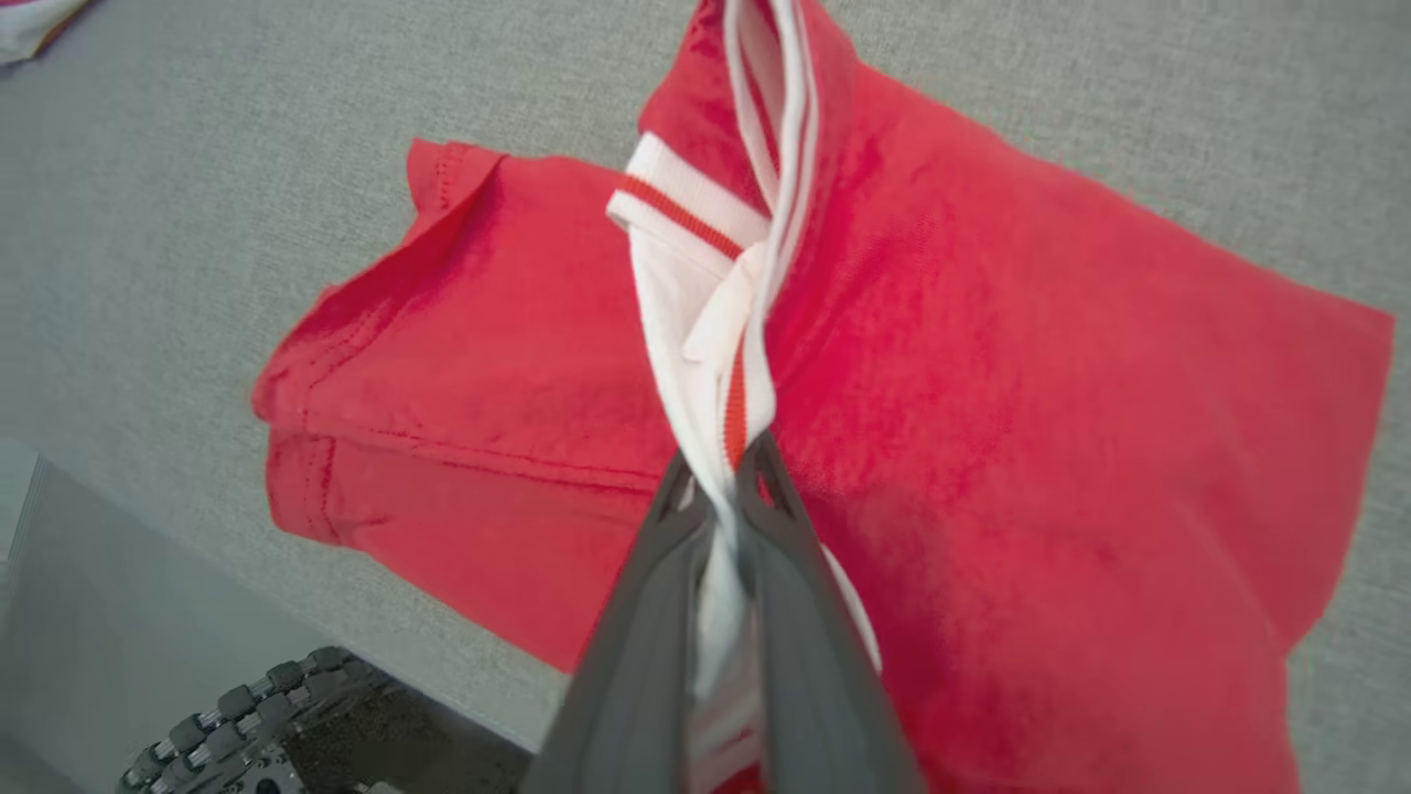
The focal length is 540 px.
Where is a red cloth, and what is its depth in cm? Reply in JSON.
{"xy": [992, 386], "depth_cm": 12.8}
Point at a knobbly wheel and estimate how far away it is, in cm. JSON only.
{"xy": [243, 718], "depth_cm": 39.1}
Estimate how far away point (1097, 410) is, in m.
0.122
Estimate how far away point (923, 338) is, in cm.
13.2
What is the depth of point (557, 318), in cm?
15.0
